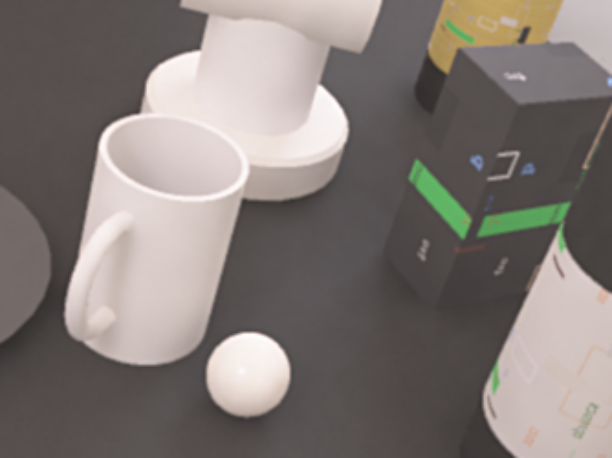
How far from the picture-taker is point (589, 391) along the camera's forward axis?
54.5cm

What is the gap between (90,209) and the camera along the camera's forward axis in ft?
1.975

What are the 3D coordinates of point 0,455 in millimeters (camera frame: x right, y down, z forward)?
(-142, 106, 565)

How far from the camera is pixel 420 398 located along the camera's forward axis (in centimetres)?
66.2

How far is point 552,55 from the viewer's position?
696mm

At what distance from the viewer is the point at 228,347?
1.978 ft

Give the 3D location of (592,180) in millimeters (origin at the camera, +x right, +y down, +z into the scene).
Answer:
(131, -22, 519)

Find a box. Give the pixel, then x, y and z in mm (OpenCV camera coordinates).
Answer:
(499,169), at (112, -34, 663)

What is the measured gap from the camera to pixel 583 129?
0.680m

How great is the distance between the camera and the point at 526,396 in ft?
1.870

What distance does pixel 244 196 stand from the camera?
30.18 inches
